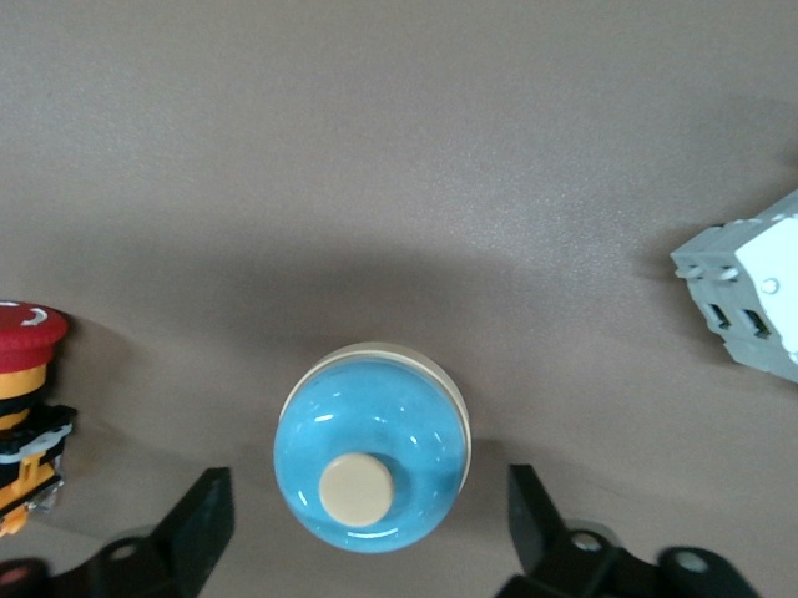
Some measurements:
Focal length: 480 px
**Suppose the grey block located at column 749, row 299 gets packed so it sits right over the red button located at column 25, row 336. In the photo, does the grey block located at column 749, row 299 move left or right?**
Left

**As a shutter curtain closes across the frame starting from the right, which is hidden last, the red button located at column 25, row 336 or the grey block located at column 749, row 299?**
The red button

